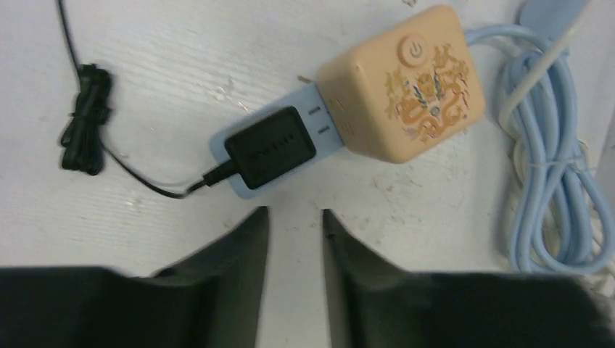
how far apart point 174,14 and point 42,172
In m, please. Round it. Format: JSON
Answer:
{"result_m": 0.12}
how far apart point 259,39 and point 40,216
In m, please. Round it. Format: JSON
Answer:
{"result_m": 0.17}
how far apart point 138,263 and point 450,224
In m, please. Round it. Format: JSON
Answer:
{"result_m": 0.24}
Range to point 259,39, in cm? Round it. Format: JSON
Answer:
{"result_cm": 20}
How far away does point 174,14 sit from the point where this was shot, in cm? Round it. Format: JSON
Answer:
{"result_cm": 19}
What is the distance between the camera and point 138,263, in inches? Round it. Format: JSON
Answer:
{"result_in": 8}
